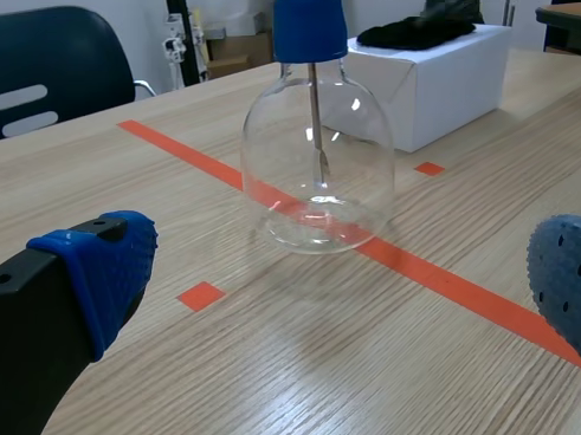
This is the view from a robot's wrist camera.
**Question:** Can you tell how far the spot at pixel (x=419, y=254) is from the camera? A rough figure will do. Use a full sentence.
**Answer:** The spot at pixel (x=419, y=254) appears at a camera distance of 28 centimetres.

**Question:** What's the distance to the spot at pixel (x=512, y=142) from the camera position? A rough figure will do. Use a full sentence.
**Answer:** In this image, the depth of the spot at pixel (x=512, y=142) is roughly 41 centimetres.

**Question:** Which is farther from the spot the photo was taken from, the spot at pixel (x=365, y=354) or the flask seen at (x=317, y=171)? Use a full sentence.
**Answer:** Of the pair the spot at pixel (x=365, y=354) and the flask seen at (x=317, y=171), the one farther out is the flask seen at (x=317, y=171).

